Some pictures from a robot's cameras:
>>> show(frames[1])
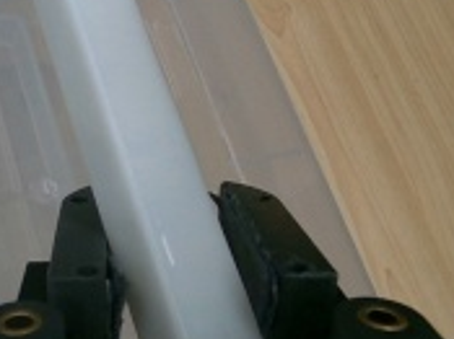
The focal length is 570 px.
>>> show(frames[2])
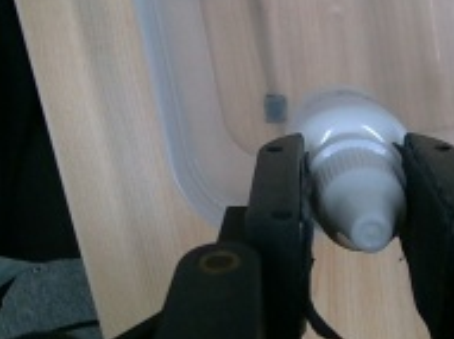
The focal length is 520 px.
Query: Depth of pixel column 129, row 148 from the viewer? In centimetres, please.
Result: 28.0
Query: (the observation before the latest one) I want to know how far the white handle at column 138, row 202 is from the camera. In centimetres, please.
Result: 8.5
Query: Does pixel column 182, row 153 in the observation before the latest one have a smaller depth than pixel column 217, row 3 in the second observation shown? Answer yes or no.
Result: yes
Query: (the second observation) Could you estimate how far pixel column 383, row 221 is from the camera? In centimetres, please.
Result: 8.7
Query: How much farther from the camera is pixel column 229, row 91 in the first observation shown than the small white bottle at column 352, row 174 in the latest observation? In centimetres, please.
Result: 29.0
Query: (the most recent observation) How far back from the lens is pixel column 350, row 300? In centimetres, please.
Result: 29.0
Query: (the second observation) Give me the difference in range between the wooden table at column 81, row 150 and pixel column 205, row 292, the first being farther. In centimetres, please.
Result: 21.7
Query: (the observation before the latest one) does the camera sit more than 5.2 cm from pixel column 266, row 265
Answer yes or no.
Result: yes
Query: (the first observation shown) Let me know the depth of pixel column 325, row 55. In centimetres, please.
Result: 41.5
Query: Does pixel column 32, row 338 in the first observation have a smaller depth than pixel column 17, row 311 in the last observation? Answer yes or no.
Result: yes
